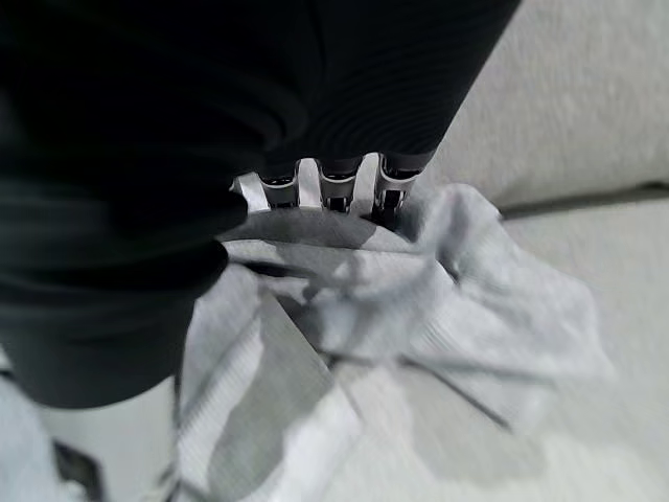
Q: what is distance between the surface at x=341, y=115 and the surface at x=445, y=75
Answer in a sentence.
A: The distance separating the surface at x=341, y=115 and the surface at x=445, y=75 is roughly 2.0 cm.
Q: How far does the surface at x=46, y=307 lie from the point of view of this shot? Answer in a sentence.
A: The surface at x=46, y=307 is at a depth of 5.0 cm.
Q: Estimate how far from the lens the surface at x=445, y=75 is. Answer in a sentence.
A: The camera's distance to the surface at x=445, y=75 comes out to 6.0 cm.
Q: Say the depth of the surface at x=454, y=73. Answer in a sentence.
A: From where the picture was taken, the surface at x=454, y=73 is about 6.0 cm away.
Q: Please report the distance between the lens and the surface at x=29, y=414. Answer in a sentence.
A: The surface at x=29, y=414 is at a depth of 11.5 cm.
